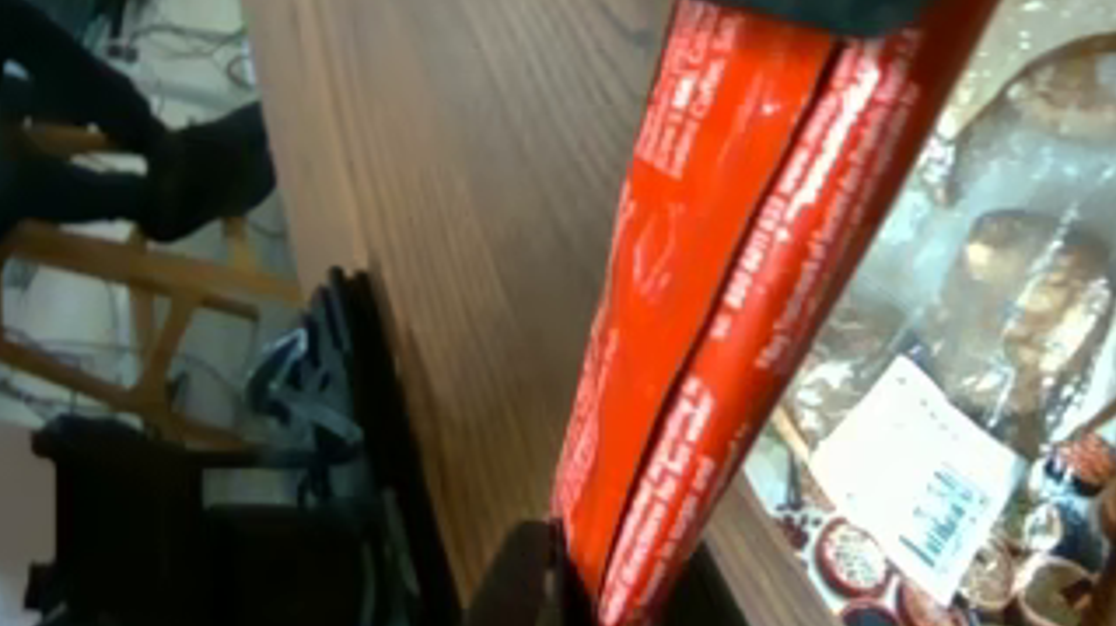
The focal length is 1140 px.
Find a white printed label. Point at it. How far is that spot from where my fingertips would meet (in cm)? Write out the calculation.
Where the fingertips would meet: pixel (620, 586), depth ≈ 9.5 cm
White printed label: pixel (918, 473), depth ≈ 26.6 cm
Forward = object depth − fingertip depth = 26.6 − 9.5 = 17.1 cm
Right of the fingertips ≈ 6.9 cm
Down from the fingertips ≈ 3.6 cm
Total distance = √(forward² + right² + down²) = √(17.1² + 6.9² + 3.6²) = 18.8 cm
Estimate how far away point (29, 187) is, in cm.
178.8
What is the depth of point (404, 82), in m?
0.570
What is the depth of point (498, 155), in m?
0.491
